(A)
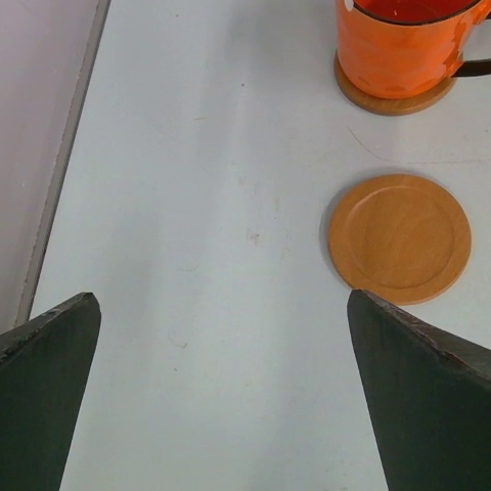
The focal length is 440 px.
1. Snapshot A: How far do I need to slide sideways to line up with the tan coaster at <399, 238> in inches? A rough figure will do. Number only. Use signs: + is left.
-5
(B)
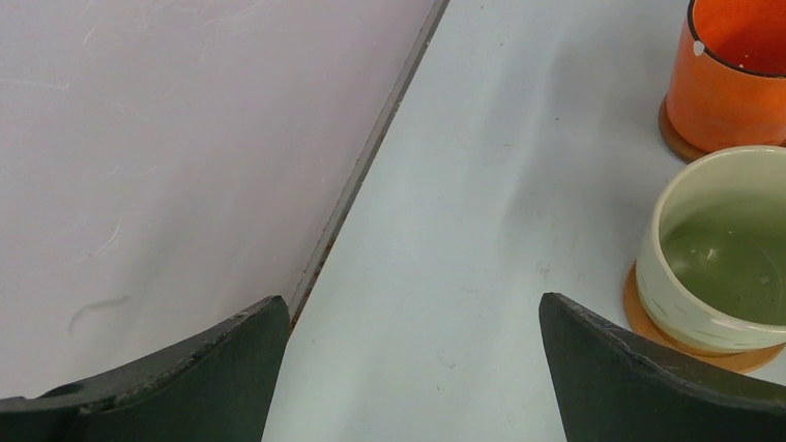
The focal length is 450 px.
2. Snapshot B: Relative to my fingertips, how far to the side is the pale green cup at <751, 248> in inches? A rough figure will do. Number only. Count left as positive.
-8
